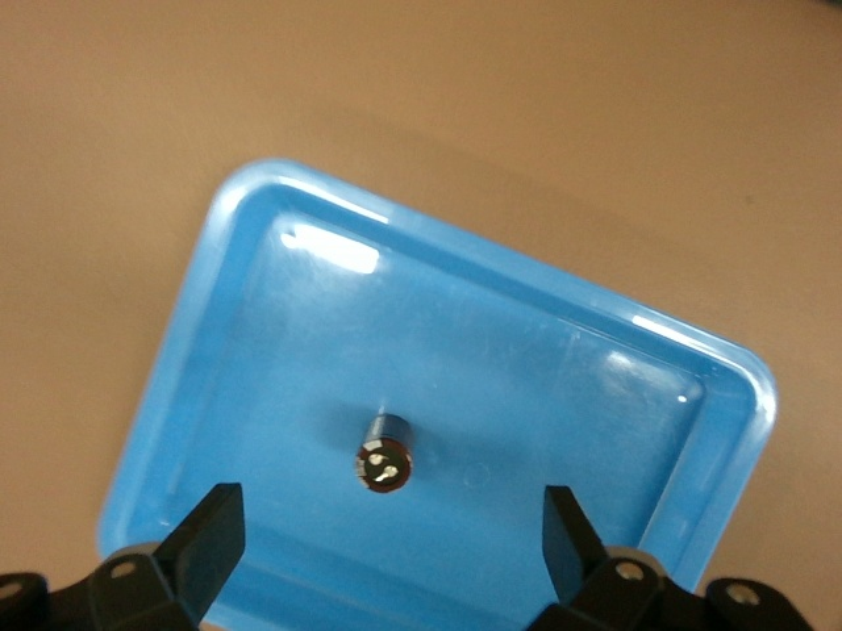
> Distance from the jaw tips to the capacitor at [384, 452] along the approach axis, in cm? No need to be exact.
10 cm
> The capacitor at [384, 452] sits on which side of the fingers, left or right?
Left
